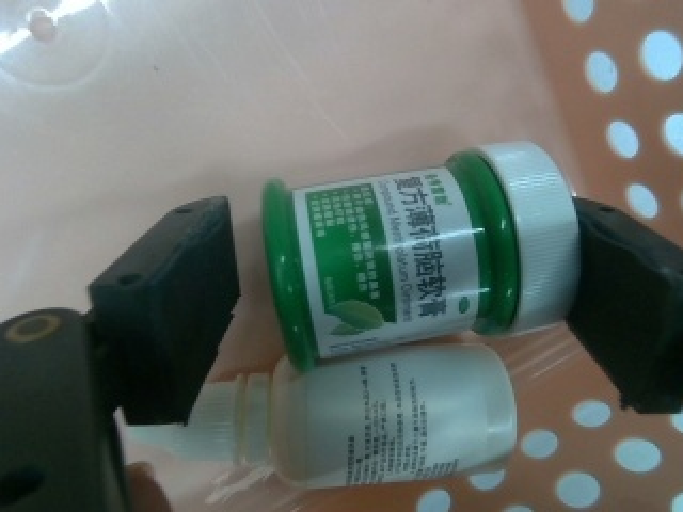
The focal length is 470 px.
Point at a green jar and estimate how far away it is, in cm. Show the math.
Pixel: (417, 257)
Edge pixels: (271, 278), (576, 225)
Size in pixels = sqrt((576 - 271)^2 + (278 - 225)^2) = 310 px
Actual size: about 5.4 cm
Depth = focal length * actual size / size in pixels = 470 * 5.4 / 310 = 8.2 cm
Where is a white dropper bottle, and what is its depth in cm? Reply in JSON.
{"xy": [385, 421], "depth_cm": 9.6}
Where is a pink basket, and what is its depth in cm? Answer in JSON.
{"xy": [662, 65], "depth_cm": 8.1}
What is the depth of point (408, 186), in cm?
8.5
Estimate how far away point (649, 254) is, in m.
0.07
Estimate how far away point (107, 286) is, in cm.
6.4
